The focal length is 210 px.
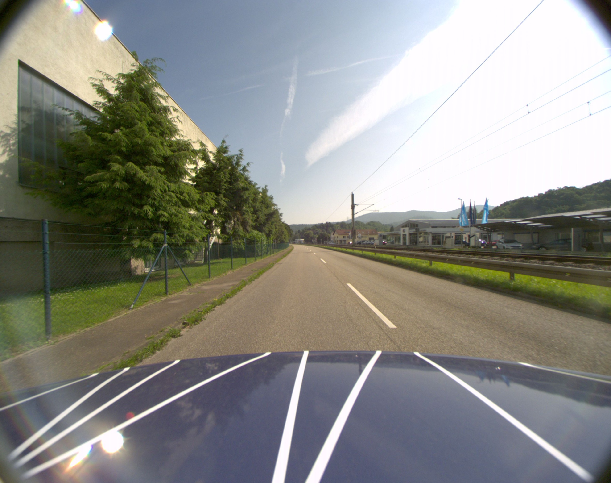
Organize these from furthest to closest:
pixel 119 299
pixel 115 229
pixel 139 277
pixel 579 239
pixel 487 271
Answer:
pixel 579 239
pixel 139 277
pixel 115 229
pixel 487 271
pixel 119 299

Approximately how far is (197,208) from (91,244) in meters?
4.37

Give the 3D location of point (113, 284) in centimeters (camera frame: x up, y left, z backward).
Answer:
(-162, 775, -860)

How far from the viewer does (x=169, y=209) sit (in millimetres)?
8690

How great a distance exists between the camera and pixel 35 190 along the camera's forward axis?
7120 millimetres

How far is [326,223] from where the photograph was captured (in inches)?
2579

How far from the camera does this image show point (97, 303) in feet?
19.0

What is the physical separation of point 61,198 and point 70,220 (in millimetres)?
1685

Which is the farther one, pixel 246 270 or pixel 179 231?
pixel 246 270

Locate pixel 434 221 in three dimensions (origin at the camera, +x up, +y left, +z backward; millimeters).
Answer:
(5506, -30851, -51881)

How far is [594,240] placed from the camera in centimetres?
2276

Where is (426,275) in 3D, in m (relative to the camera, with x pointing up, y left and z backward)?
(-1.35, -5.07, -9.09)

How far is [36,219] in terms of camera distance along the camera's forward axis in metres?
7.10

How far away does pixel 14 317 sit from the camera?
4586 mm

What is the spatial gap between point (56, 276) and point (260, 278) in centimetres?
718

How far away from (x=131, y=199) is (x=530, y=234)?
41660mm

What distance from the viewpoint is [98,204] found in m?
7.10

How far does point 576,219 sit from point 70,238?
38.1m

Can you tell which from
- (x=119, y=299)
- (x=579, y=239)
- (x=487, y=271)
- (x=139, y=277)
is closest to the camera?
(x=119, y=299)

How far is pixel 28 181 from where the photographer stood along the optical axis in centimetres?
694

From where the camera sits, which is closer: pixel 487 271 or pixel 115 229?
pixel 487 271

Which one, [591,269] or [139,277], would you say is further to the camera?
[139,277]

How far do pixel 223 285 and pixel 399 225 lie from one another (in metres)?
60.5
